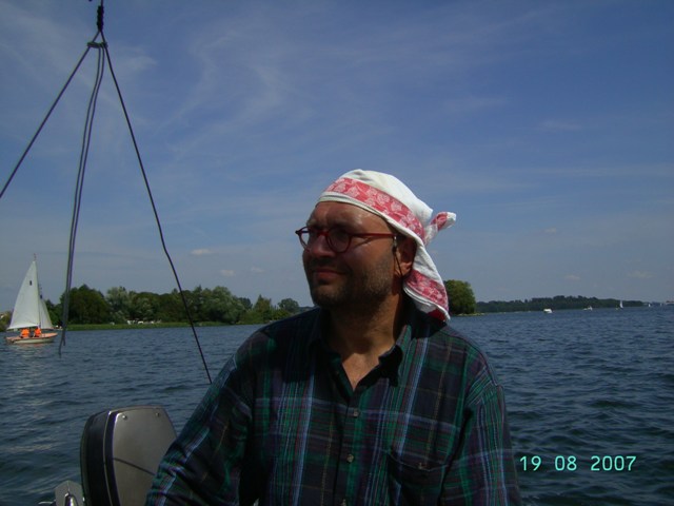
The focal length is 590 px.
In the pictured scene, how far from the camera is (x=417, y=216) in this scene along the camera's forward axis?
2.24 metres

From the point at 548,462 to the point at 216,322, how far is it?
70.3 m

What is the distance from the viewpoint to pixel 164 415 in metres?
3.22

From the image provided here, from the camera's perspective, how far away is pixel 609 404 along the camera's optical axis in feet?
35.1

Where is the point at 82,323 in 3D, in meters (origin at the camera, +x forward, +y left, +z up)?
(75.62, 32.48, -8.94)

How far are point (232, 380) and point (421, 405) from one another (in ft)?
2.24

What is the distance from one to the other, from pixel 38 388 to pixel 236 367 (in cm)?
1772

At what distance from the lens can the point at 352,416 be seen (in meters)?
2.00

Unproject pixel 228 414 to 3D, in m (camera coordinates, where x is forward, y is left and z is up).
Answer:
(2.09, 0.38, -0.57)

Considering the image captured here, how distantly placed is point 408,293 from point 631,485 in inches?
225

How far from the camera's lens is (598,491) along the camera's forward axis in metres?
6.29

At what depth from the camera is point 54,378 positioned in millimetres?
19906

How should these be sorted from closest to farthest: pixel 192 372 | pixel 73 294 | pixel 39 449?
pixel 39 449, pixel 192 372, pixel 73 294

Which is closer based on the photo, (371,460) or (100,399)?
(371,460)

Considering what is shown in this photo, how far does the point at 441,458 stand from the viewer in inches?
77.0

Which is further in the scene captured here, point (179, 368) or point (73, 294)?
point (73, 294)

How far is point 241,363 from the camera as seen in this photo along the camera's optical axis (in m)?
2.17

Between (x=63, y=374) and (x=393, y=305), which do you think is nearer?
(x=393, y=305)

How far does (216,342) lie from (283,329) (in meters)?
36.5

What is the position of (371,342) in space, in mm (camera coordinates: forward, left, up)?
(2174, -126, -327)

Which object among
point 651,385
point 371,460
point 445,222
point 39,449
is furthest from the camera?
point 651,385

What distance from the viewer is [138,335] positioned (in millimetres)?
58438

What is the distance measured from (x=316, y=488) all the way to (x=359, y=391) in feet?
1.13
